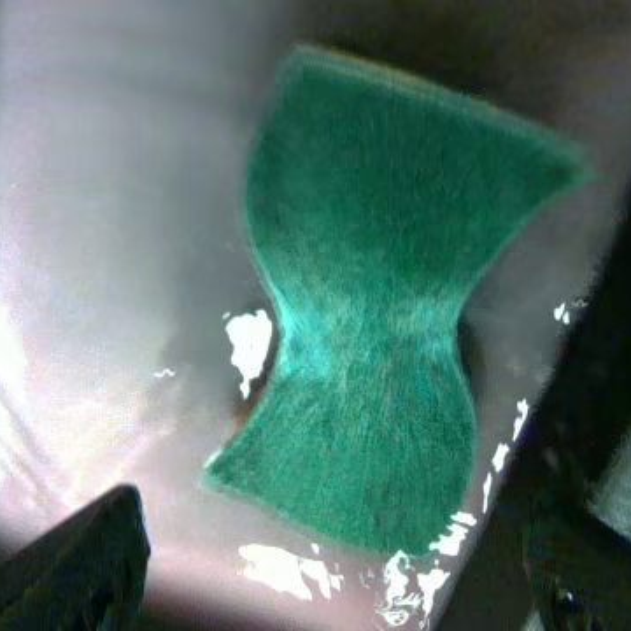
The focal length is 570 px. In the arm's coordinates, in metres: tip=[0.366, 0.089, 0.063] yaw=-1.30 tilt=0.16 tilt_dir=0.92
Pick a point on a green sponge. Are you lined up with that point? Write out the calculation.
Green sponge: at (404, 176)
Where the gripper would land: (351, 394)
Error right in the picture ≈ 0.010 m
Error up in the picture ≈ 0.052 m
Picture right, in the arm's axes = (cos(yaw), sin(yaw)) = (cos(-1.30), sin(-1.30)) = (0.267, -0.964)
Picture up, in the arm's axes = (-sin(yaw), cos(yaw)) = (0.964, 0.267)
Move = error right · picture right + error up · picture up = 0.010 · (0.267, -0.964) + 0.052 · (0.964, 0.267) = (0.053, 0.004) m
Target = tip + move = (0.366, 0.089) + (0.053, 0.004) = (0.419, 0.093) m
Distance to move = √(0.053² + 0.004²) = 0.053 m
Lined up (within 0.02 m)? 0.053 ≥ 0.02, so no
